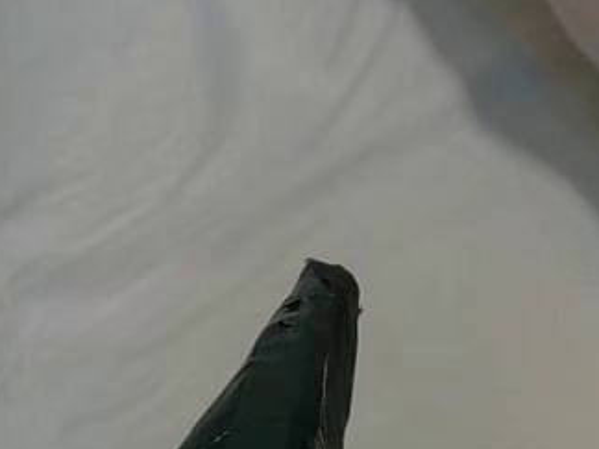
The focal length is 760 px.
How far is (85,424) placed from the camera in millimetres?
270

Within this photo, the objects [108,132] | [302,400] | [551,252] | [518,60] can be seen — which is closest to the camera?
[302,400]

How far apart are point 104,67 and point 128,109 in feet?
0.146

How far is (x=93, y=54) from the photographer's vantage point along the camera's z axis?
40.5 centimetres

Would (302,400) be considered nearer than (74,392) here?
Yes

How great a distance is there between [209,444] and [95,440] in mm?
207

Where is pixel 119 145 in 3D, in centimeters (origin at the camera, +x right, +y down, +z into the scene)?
(-7.9, -3.5, 35.0)

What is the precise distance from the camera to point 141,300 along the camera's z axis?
0.950 feet

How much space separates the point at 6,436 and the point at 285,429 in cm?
24.3

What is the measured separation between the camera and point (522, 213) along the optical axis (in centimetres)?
23.2

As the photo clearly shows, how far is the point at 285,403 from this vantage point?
0.074m

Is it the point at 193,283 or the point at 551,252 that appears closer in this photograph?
the point at 551,252

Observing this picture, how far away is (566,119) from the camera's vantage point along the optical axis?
0.242 m

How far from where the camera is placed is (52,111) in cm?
39.1

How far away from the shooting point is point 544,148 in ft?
0.789

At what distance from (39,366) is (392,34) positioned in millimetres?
187

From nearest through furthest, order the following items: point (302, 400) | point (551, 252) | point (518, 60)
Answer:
point (302, 400), point (551, 252), point (518, 60)

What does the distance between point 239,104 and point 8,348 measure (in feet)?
0.432

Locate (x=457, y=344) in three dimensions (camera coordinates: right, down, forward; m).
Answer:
(0.046, 0.035, 0.219)

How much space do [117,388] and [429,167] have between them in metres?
0.132

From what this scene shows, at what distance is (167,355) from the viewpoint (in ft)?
0.883

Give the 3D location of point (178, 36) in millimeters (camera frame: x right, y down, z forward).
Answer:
(-57, -91, 377)

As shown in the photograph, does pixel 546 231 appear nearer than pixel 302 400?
No
